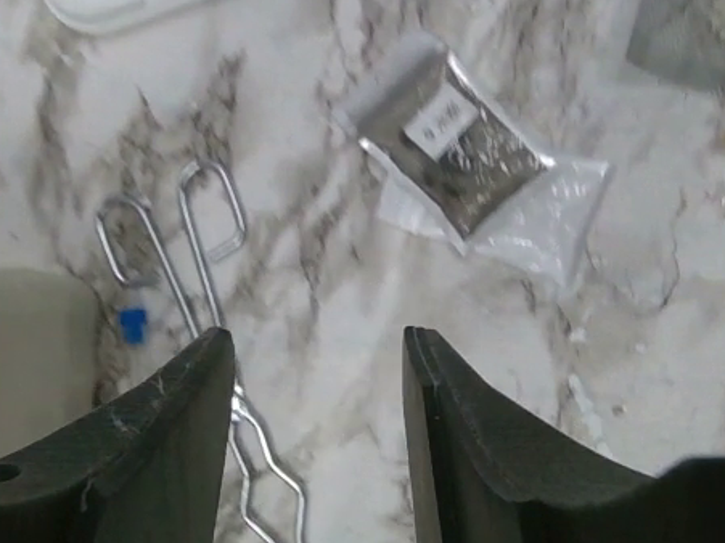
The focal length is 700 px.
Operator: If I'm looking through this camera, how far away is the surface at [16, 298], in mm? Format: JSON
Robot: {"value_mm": 278}
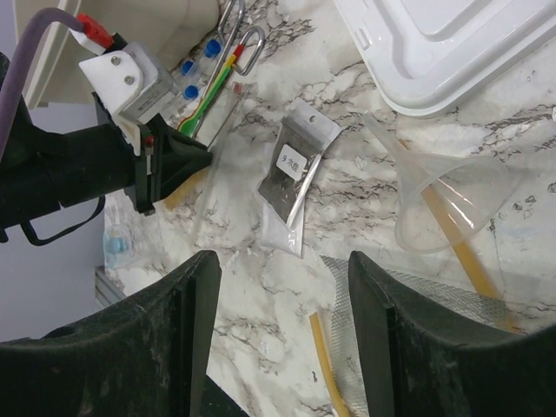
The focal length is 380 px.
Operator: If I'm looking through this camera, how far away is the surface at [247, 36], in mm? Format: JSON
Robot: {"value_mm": 361}
